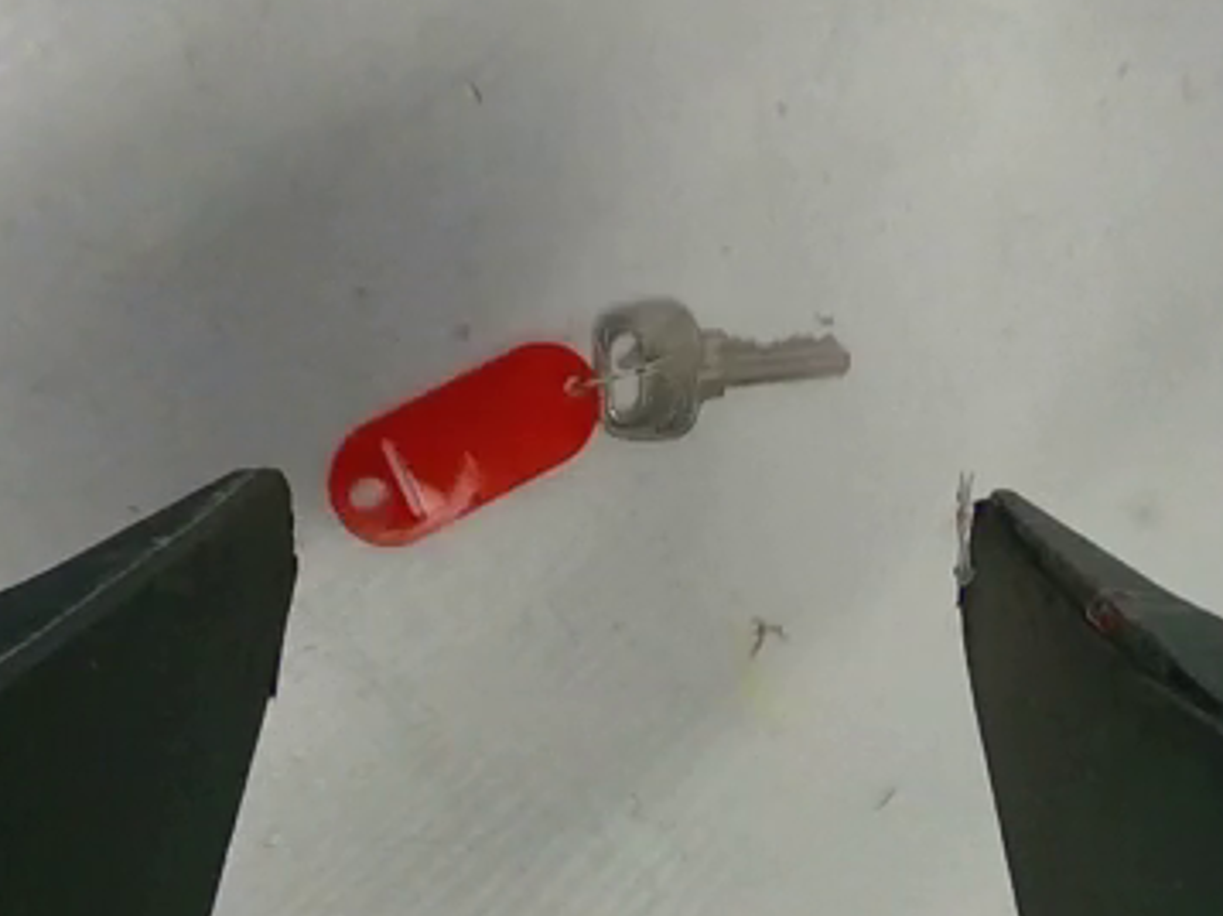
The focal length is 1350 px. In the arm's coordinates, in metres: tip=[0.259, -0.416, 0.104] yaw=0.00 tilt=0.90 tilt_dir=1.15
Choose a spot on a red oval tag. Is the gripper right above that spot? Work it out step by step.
Red oval tag: at (503, 425)
Spot straight below the gripper: (414, 421)
Gap right in the picture ≈ 0.016 m
Gap up in the picture ≈ -0.002 m
Picture right, in the arm's axes = (cos(yaw), sin(yaw)) = (cos(0.00), sin(0.00)) = (1.000, 0.000)
Picture up, in the arm's axes = (-sin(yaw), cos(yaw)) = (0.000, 1.000)
Move = gap right × picture right + gap up × picture up = 0.016 × (1.000, 0.000) + (-0.002) × (0.000, 1.000) = (0.016, -0.002) m
Target = tip + move = (0.259, -0.416) + (0.016, -0.002) = (0.275, -0.418) m
Length of the move = √(0.016² + (-0.002)²) = 0.016 m
Lined up (within 0.02 m)? 0.016 < 0.02, so yes
